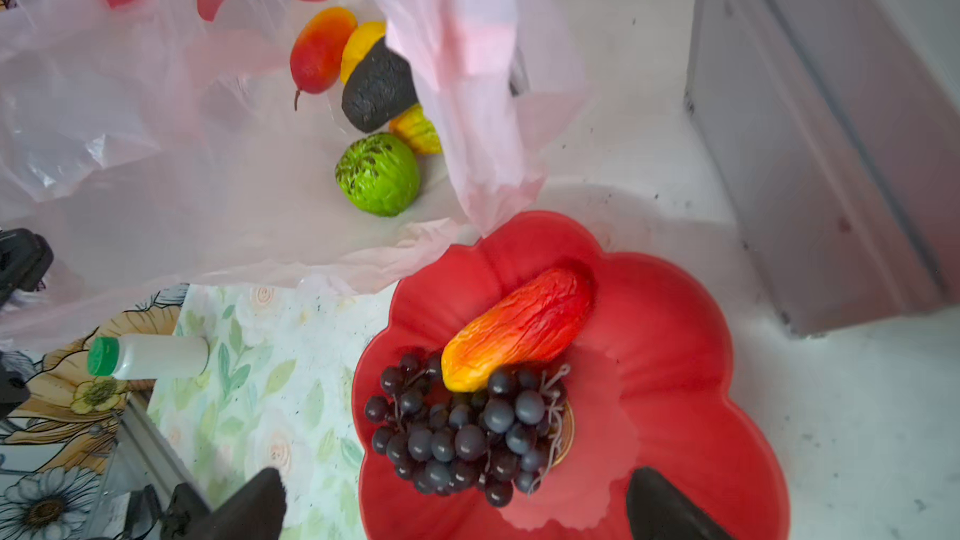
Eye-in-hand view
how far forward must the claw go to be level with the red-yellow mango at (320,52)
That'd be 33.7 cm.
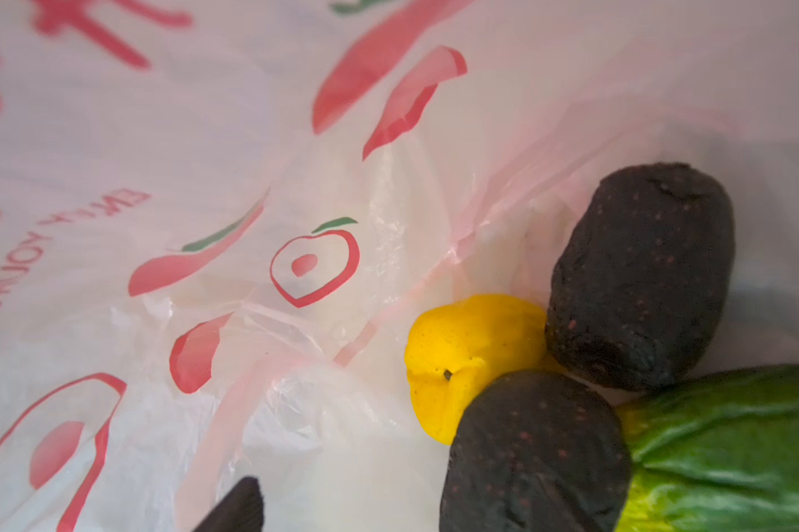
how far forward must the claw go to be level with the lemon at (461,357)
That'd be 7.6 cm.
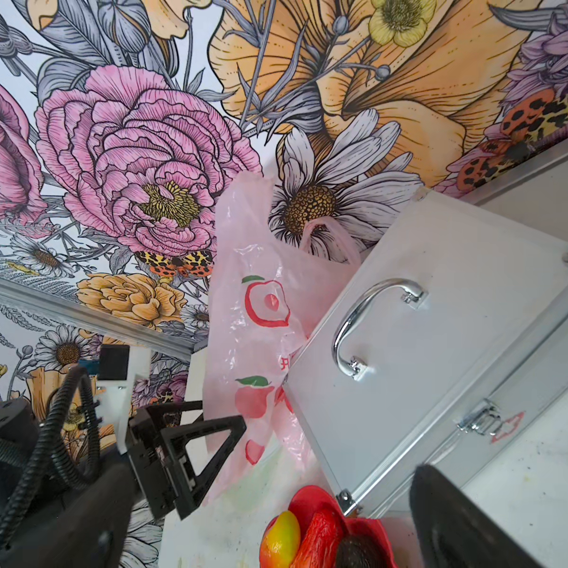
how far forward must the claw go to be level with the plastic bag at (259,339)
That'd be 25.2 cm.
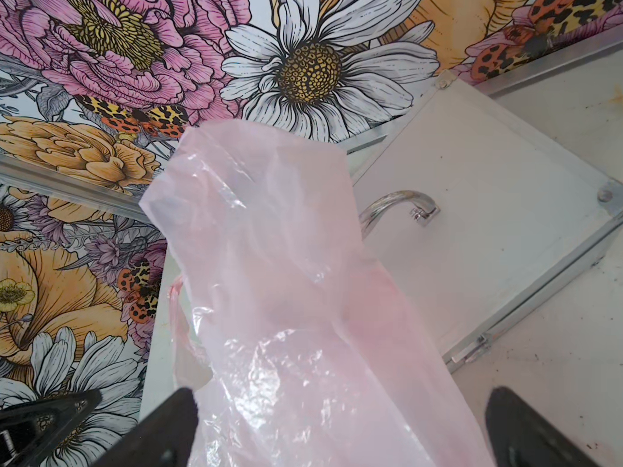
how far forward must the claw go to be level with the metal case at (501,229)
That'd be 11.2 cm.
